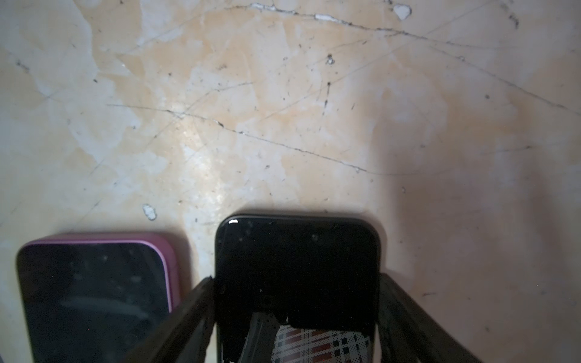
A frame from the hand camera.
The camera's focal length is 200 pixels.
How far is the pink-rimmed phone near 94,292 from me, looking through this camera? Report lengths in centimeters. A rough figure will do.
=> 9 centimeters
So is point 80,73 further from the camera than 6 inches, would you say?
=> No
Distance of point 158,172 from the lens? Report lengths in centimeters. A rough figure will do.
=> 10 centimeters
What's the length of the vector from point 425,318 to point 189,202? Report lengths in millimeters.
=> 103 millimeters
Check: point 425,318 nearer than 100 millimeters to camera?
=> Yes
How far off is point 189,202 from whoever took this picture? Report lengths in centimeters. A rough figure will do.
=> 10 centimeters
